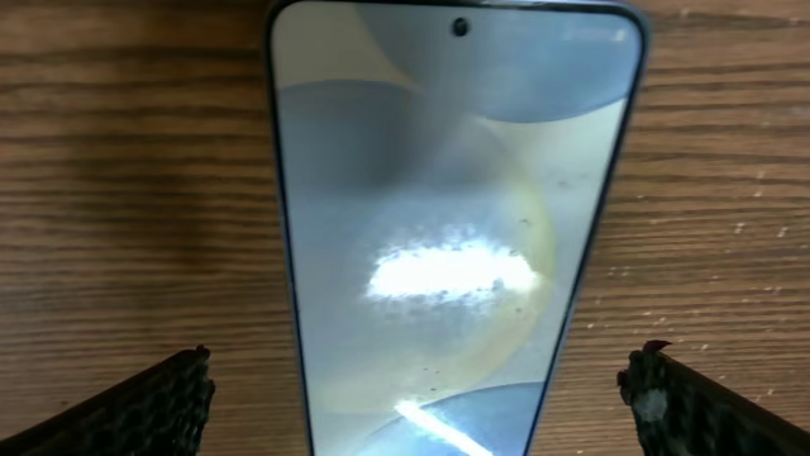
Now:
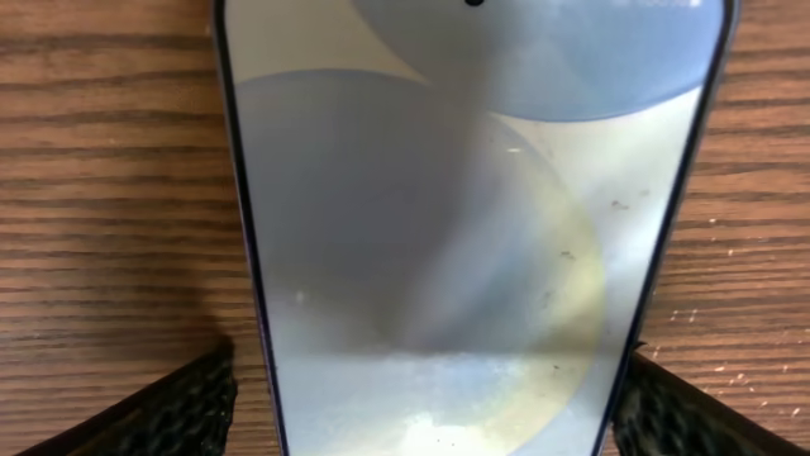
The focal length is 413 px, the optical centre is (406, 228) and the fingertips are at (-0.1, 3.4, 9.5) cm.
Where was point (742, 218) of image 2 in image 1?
[662, 195]
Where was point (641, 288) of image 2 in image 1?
[582, 249]
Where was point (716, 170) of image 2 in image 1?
[643, 158]
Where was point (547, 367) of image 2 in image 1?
[512, 310]
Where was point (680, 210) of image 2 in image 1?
[612, 190]
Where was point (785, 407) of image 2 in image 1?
[696, 343]
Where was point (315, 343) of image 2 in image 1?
[334, 290]
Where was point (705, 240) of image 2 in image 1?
[635, 211]
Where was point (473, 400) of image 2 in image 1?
[454, 337]
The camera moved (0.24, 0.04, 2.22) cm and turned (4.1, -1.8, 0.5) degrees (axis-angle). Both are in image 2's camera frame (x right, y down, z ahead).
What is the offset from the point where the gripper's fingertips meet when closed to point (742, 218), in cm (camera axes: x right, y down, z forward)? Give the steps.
In image 1: (662, 195)
Lens distortion: small
Corrected for the turn = (662, 195) rotated by (-4.1, 1.8, -0.5) degrees = (679, 222)
Shift in x = 679 - 742 = -63 px
Pixels from centre = 679 - 406 = 273 px
Depth = (focal length * move right - pixels from centre * move ahead) / shift = (413 * 0.24 - 273 * 2.22) / (-63) = (99.12 - 606.06) / (-63) = -506.94 / (-63) = 8.0 cm
Right of the camera = (x - centre x) * depth / focal length = (742 - 406) * 8.0 / 413 = 6.5 cm
Down from the camera = (y - centre y) * depth / focal length = (218 - 228) * 8.0 / 413 = -0.2 cm
From the fingertips = (right, down, depth) - fingertips = (6.5, -0.2, 8.0) - (-0.1, 3.4, 9.5) = (6.6, -3.6, -1.5) cm
Between the fingers? no
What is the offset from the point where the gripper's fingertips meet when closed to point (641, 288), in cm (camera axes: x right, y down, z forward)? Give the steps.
In image 1: (582, 249)
Lens distortion: small
Corrected for the turn = (582, 249) rotated by (-4.1, 1.8, -0.5) degrees = (599, 278)
Shift in x = 599 - 641 = -42 px
Pixels from centre = 599 - 406 = 193 px
Depth = (focal length * move right - pixels from centre * move ahead) / shift = (413 * 0.24 - 193 * 2.22) / (-42) = (99.12 - 428.46) / (-42) = -329.34 / (-42) = 7.8 cm
Right of the camera = (x - centre x) * depth / focal length = (641 - 406) * 7.8 / 413 = 4.4 cm
Down from the camera = (y - centre y) * depth / focal length = (288 - 228) * 7.8 / 413 = 1.1 cm
From the fingertips = (right, down, depth) - fingertips = (4.4, 1.1, 7.8) - (-0.1, 3.4, 9.5) = (4.5, -2.3, -1.7) cm
Between the fingers? no
